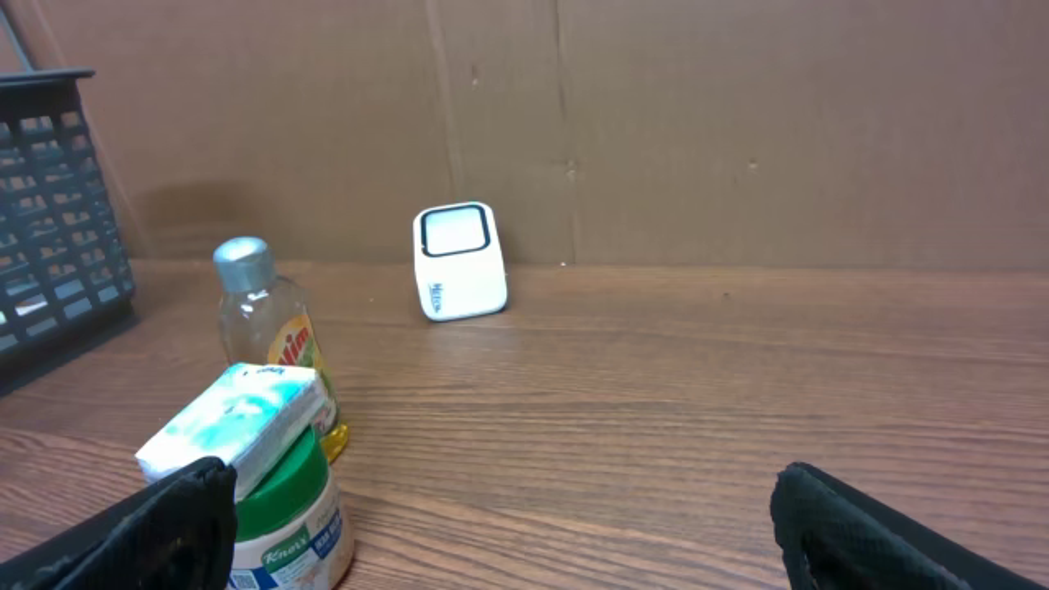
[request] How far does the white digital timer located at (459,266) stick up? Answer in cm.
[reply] 8.7 cm.
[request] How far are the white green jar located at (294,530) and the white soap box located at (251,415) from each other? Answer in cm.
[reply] 5.9 cm.
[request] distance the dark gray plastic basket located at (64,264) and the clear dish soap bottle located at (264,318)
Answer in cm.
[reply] 38.6 cm.
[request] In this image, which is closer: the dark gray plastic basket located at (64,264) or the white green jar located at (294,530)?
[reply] The white green jar.
